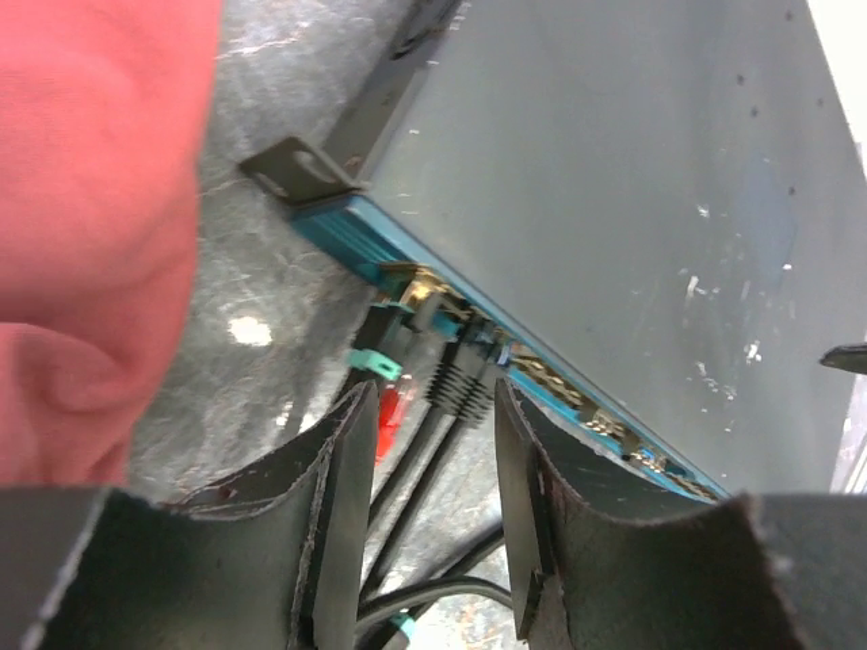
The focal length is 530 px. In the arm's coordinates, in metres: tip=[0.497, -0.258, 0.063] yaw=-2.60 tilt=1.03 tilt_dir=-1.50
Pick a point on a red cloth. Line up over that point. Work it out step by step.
Red cloth: pixel (106, 80)
Where the gripper would land: (400, 387)
Gap right in the picture ≈ -0.077 m
Gap up in the picture ≈ 0.076 m
Picture right, in the arm's axes = (cos(yaw), sin(yaw)) = (cos(-2.60), sin(-2.60)) = (-0.857, -0.516)
Picture up, in the arm's axes = (-sin(yaw), cos(yaw)) = (0.516, -0.857)
Move = gap right × picture right + gap up × picture up = -0.077 × (-0.857, -0.516) + 0.076 × (0.516, -0.857) = (0.105, -0.025) m
Target = tip + move = (0.497, -0.258) + (0.105, -0.025) = (0.602, -0.283) m
Distance to move = √(0.105² + (-0.025)²) = 0.108 m
Lined up already (within 0.02 m)? 0.108 ≥ 0.02, so no
